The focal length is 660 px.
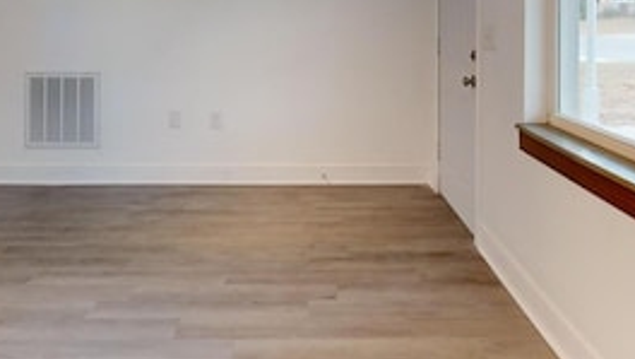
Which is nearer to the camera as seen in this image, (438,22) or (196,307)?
(196,307)

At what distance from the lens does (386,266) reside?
10.6 feet

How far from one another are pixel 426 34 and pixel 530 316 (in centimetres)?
261

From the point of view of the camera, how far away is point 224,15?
470 cm

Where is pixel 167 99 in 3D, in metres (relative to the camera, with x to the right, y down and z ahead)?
(-1.12, -0.61, 4.83)

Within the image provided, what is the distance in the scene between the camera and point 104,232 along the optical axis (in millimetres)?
3747

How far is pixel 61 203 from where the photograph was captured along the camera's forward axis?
14.3ft

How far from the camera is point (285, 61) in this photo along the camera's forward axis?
4774 mm

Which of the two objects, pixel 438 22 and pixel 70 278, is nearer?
pixel 70 278

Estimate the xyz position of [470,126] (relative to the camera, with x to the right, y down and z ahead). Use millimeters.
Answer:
(882, -324, 3796)

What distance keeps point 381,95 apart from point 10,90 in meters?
2.75

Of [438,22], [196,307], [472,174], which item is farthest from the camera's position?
[438,22]

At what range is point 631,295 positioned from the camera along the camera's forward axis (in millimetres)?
1884

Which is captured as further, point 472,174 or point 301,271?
point 472,174

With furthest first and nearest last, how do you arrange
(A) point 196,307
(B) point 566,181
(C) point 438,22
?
(C) point 438,22 → (A) point 196,307 → (B) point 566,181

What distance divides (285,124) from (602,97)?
2862mm

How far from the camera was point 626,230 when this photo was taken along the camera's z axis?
73.9 inches

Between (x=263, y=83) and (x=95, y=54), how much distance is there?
49.7 inches

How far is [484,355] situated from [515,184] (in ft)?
2.61

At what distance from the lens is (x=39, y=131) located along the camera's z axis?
16.0 ft

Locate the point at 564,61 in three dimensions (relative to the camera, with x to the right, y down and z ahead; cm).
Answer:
(97, -47, 255)

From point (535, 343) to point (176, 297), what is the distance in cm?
142

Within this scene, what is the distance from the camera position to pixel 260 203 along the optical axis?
14.3 ft
